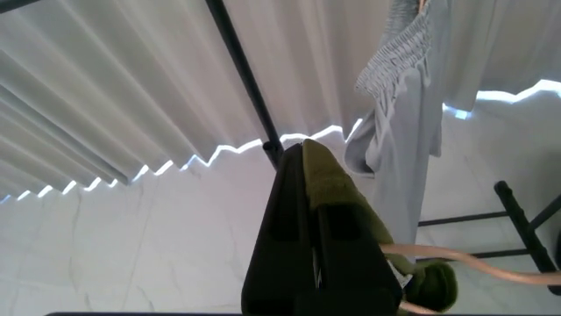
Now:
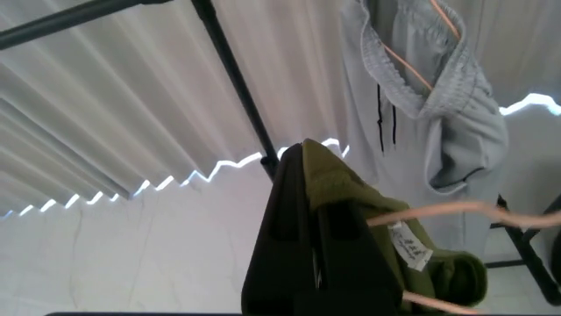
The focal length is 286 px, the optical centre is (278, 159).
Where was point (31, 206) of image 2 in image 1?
[29, 192]
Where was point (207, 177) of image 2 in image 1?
[206, 162]
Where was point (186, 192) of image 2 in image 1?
[185, 178]
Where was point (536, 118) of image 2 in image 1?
[546, 105]
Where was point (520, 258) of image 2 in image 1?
[524, 247]
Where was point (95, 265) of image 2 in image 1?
[94, 250]
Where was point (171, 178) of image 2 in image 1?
[170, 163]
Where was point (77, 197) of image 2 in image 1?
[75, 183]
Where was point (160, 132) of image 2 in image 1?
[159, 116]
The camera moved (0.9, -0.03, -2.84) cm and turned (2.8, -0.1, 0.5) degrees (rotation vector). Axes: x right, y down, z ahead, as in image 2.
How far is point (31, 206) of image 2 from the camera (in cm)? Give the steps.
Same point in image 1: (29, 192)
Lens distortion: small
Corrected for the turn = (29, 192) rotated by (-2.8, 0.1, -0.5) degrees = (28, 208)
Parallax in x = 28 - 31 = -3 px, too small to triangulate
Depth ≈ 187.8 cm
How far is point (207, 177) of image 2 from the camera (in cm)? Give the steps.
Same point in image 1: (206, 162)
Lens distortion: small
Corrected for the turn = (206, 162) rotated by (-2.8, 0.1, -0.5) degrees = (206, 177)
Parallax in x = 206 - 207 = -1 px, too small to triangulate
Depth ≈ 168.3 cm
